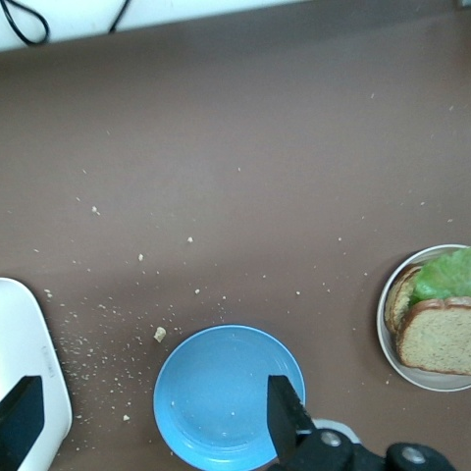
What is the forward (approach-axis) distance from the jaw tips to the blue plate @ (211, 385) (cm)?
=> 32.7
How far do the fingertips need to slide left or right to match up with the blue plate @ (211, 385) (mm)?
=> right: 51
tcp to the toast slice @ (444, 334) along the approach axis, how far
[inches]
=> 7.5
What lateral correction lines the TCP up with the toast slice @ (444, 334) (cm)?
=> right: 26.1
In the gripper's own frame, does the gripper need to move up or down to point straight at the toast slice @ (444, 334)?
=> down
